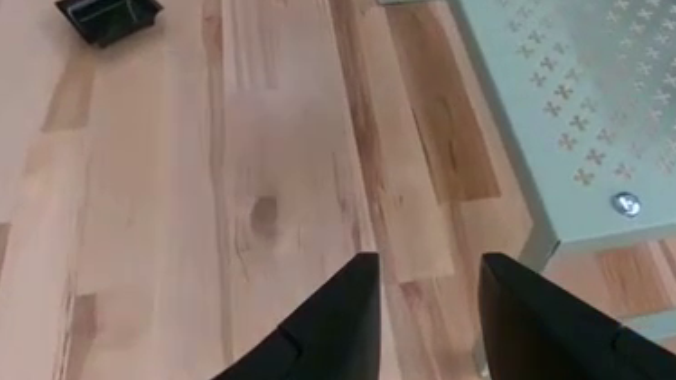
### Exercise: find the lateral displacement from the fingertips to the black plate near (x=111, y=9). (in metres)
Left 0.222 m.

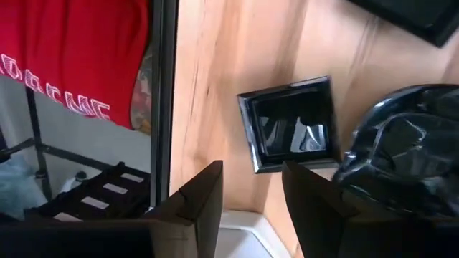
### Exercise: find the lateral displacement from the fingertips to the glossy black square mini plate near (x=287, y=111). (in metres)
Right 0.029 m.

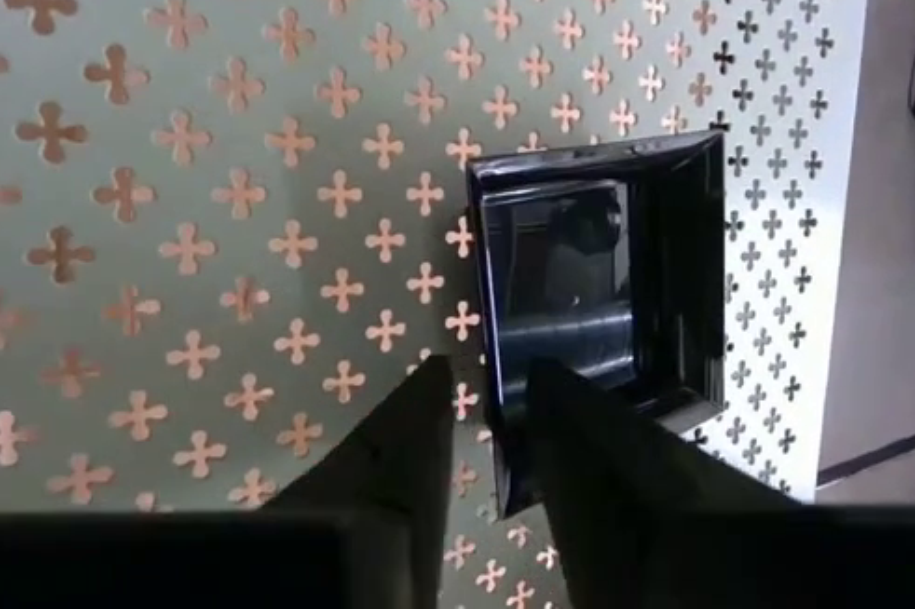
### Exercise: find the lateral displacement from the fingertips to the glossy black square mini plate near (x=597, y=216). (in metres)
Right 0.022 m.

